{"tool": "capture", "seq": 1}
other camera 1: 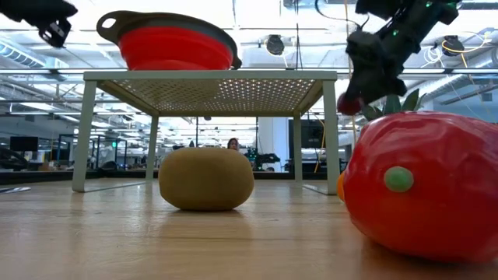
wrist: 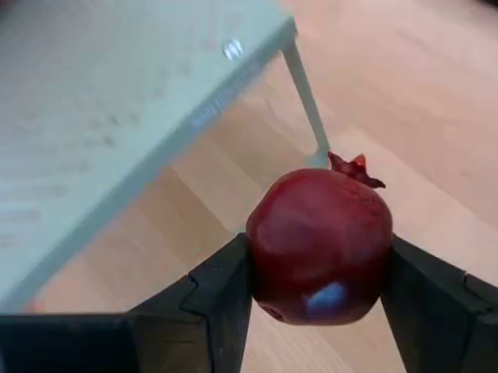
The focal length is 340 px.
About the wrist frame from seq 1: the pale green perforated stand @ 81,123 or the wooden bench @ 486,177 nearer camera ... the pale green perforated stand
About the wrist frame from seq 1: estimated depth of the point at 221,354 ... 2.7in
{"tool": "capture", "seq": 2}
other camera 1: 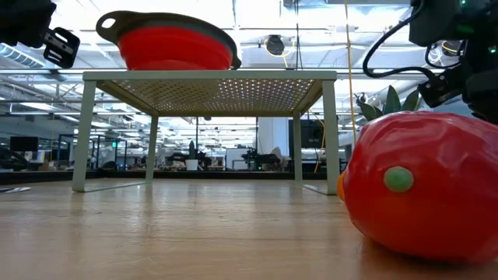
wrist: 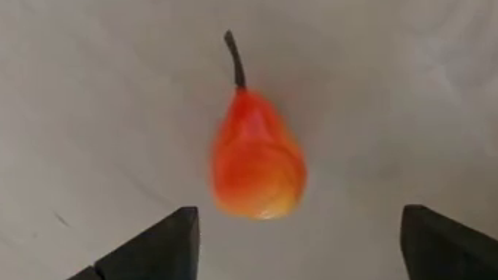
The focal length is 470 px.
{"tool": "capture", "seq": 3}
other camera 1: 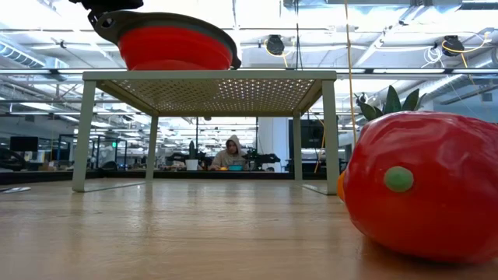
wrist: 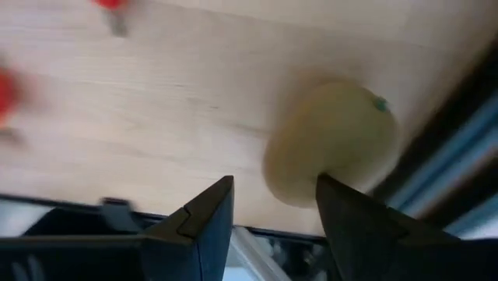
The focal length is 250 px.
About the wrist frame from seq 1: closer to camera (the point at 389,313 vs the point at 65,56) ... the point at 389,313
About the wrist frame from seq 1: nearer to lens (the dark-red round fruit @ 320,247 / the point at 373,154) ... the dark-red round fruit @ 320,247
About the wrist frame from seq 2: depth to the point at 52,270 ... 6.6in
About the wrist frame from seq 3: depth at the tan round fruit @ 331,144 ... 4.1in
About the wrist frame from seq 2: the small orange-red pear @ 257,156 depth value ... 5.1in
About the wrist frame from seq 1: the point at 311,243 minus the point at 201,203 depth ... -8.9in
